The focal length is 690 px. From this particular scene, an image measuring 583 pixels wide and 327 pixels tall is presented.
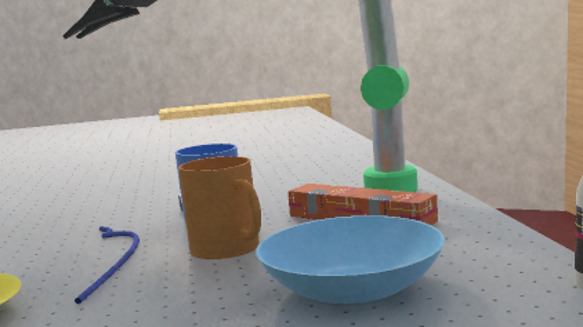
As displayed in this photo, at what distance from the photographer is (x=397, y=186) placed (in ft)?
3.137

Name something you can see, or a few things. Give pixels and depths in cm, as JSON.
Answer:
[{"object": "box", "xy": [361, 203], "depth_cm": 84.3}]

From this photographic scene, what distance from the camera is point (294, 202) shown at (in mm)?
907

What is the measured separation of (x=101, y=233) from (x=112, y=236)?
0.029 meters

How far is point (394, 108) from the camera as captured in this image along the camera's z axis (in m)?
0.953

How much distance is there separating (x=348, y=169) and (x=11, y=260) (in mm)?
558

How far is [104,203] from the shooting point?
1.087 meters

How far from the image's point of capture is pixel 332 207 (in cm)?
87.1

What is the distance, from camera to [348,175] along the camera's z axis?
1.129 meters

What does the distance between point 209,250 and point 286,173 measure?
436 millimetres

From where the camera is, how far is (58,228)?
965 mm

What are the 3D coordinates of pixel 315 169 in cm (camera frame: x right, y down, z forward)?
(4.3, 1.0, 120.5)

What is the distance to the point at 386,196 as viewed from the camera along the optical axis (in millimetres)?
837

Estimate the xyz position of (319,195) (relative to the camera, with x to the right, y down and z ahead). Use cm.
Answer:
(3.6, 4.1, 88.0)
